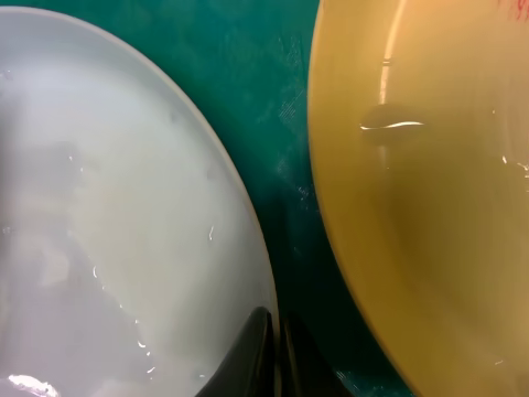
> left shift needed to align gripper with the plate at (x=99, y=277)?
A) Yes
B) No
A) Yes
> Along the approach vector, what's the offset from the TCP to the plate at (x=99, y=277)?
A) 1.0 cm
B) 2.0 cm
B) 2.0 cm
